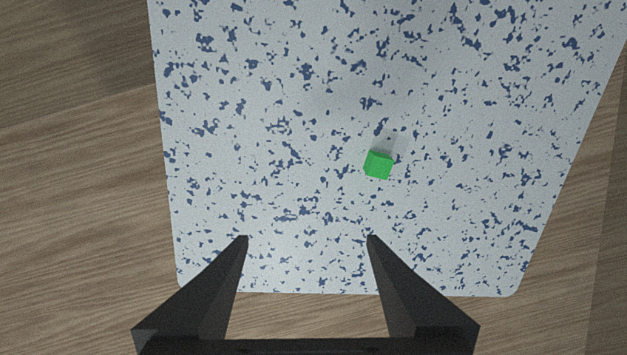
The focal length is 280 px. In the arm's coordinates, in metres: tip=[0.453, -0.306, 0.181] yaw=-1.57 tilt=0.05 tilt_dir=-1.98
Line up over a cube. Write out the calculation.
Cube: at (378, 165)
Going straight down, the gripper lands at: (300, 141)
Error right in the picture ≈ 0.091 m
Error up in the picture ≈ -0.023 m
Picture right, in the arm's axes = (cos(yaw), sin(yaw)) = (cos(-1.57), sin(-1.57)) = (0.001, -1.000)
Picture up, in the arm's axes = (-sin(yaw), cos(yaw)) = (1.000, 0.001)
Move = error right · picture right + error up · picture up = 0.091 · (0.001, -1.000) + (-0.023) · (1.000, 0.001) = (-0.023, -0.091) m
New position = tip + move = (0.453, -0.306) + (-0.023, -0.091) = (0.430, -0.397) m
Distance to move = √((-0.023)² + (-0.091)²) = 0.094 m
Lined up before moving (within 0.02 m)? 0.094 ≥ 0.02, so no
